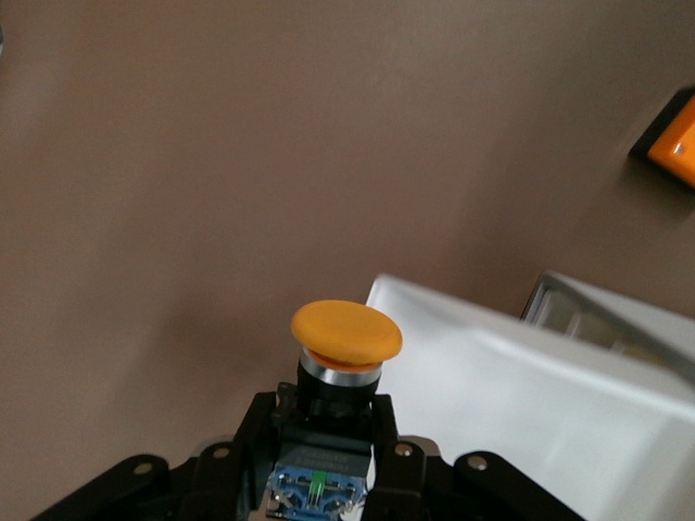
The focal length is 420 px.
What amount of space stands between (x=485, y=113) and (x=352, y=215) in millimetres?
168

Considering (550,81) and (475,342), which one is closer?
(475,342)

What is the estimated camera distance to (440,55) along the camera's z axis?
404 mm

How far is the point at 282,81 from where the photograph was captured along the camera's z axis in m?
0.424

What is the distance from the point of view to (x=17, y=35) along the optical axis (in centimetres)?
43.4

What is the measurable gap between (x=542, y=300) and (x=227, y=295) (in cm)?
35.0

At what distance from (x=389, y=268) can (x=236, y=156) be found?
8.04 inches

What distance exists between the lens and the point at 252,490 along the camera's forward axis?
0.123m

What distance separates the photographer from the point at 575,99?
0.403 metres

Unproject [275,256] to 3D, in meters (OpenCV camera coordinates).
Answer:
(-0.084, -0.006, 0.472)

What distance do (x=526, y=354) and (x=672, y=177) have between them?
336 millimetres

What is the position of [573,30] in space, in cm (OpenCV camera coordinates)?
(20.9, -21.6, 38.8)

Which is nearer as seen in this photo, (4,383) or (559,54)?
(559,54)

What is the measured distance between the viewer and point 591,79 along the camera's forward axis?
39.7cm

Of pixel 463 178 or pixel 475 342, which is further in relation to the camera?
pixel 463 178

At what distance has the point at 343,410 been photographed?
0.152 meters

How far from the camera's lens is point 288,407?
157mm
